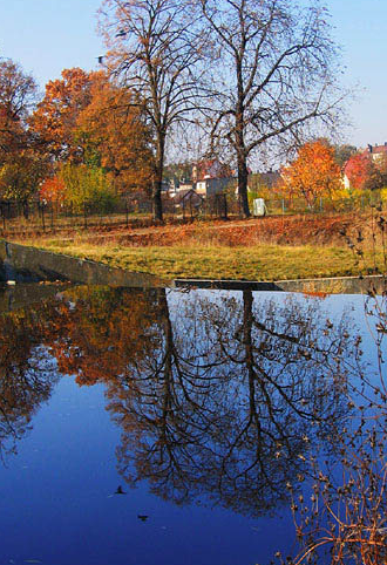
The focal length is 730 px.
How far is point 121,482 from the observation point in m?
4.60

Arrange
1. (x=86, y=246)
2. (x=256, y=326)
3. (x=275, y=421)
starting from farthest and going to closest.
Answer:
(x=86, y=246) > (x=256, y=326) > (x=275, y=421)

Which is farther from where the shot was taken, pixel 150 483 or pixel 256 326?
pixel 256 326

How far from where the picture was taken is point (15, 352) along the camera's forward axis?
8.39m

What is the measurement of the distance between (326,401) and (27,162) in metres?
37.9

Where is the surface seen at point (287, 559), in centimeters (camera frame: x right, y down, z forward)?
(43, 126, 337)

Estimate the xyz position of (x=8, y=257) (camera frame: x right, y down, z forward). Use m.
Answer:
(-4.04, -0.55, 16.09)

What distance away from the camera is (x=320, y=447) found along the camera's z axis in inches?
194

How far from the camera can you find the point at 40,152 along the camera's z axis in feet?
144

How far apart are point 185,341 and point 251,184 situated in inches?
1497

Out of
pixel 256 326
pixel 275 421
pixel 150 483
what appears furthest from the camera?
pixel 256 326

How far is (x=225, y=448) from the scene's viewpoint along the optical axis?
5.04 meters

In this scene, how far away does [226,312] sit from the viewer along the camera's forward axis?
34.2 ft

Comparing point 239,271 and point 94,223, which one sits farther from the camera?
point 94,223

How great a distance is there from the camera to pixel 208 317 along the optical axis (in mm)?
10089

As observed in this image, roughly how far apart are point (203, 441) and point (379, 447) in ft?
4.08

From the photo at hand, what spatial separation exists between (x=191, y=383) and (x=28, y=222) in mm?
29741

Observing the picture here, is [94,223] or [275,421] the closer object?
[275,421]

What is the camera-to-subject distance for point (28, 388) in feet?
22.7

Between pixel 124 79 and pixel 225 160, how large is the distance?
5.55m

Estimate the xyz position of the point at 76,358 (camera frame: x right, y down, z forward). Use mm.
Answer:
(-1276, 826, 8065)

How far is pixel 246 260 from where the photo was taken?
1696cm

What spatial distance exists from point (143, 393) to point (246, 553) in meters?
2.96
